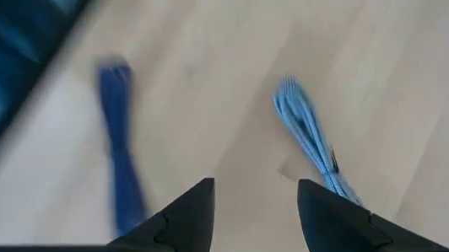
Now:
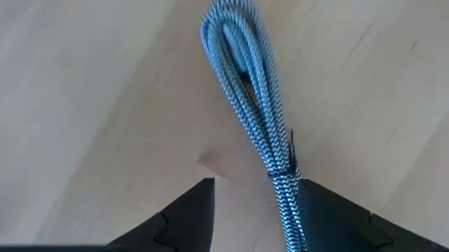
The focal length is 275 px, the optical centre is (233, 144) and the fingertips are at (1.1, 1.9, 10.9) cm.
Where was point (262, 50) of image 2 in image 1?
[309, 106]
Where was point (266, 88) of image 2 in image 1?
[314, 126]
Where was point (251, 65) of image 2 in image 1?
[304, 115]
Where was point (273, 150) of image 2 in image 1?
[324, 158]
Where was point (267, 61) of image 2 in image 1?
[314, 112]
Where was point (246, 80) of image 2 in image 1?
[302, 125]
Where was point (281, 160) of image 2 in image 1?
[329, 164]
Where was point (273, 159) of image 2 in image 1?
[324, 164]
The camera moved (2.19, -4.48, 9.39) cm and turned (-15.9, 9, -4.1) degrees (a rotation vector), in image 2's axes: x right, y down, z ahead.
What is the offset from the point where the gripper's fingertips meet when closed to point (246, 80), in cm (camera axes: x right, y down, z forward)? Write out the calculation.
Same point in image 1: (302, 125)
Lens distortion: small
Corrected for the turn = (302, 125) rotated by (15.9, -9, 4.1) degrees = (264, 50)
Parallax in y = 50 - 80 = -30 px
Pixels from centre = 50 - 144 = -94 px
Depth = (focal length * move down - pixels from centre * move ahead) / parallax = (275 * (-4.48) - (-94) * 9.39) / (-30) = (-1232 - (-882.66)) / (-30) = -349.34 / (-30) = 11.6 cm
Right of the camera = (x - centre x) * depth / focal length = (246 - 233) * 11.6 / 275 = 0.5 cm
Down from the camera = (y - centre y) * depth / focal length = (80 - 144) * 11.6 / 275 = -2.7 cm
Offset = (right, down, depth) - fingertips = (0.5, -2.7, 11.6) - (1.1, 1.9, 10.9) = (-0.6, -4.6, 0.7) cm
Between the fingers? no
